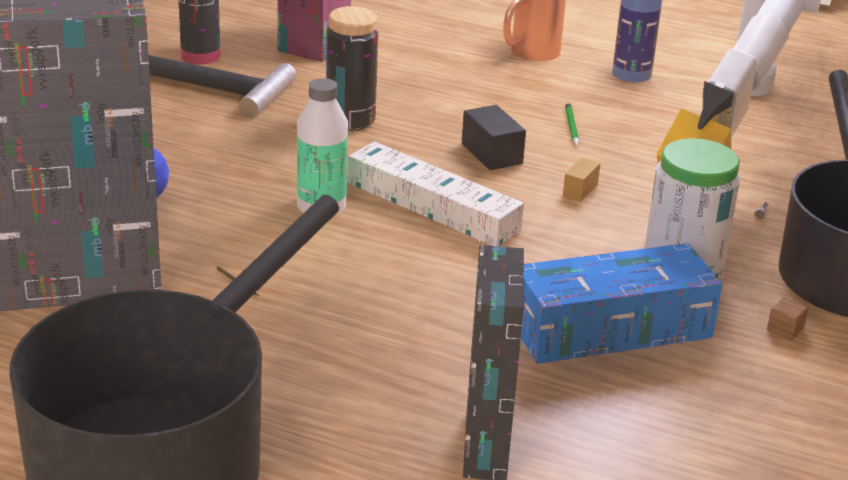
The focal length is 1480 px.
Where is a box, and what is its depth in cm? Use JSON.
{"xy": [494, 362], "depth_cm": 119.5}
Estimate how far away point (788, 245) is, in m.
1.531
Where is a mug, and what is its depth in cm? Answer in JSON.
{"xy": [535, 28], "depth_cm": 196.6}
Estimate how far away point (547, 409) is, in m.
1.347
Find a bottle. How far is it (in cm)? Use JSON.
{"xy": [322, 147], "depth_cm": 157.3}
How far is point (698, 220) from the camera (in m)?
1.468
